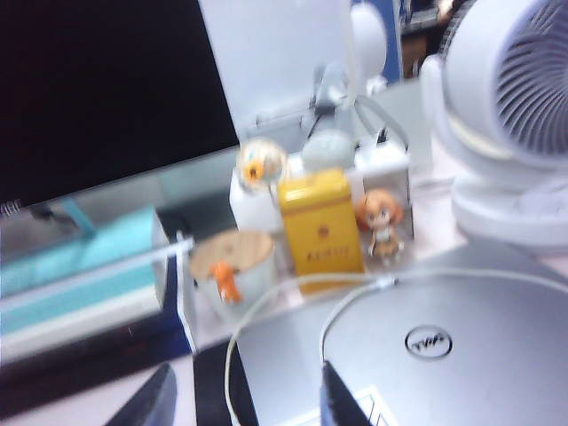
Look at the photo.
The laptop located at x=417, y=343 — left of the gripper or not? no
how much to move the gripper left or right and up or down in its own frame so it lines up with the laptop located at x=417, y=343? 12 cm right / 21 cm down
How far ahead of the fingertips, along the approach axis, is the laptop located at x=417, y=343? 19 cm
